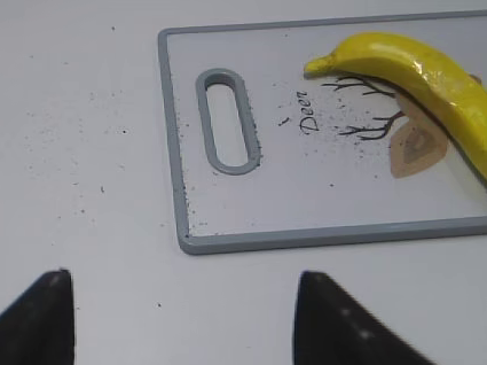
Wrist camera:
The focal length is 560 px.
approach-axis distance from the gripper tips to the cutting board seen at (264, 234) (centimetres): 23.7
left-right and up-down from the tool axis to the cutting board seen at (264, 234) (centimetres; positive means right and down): (5.6, 10.5)
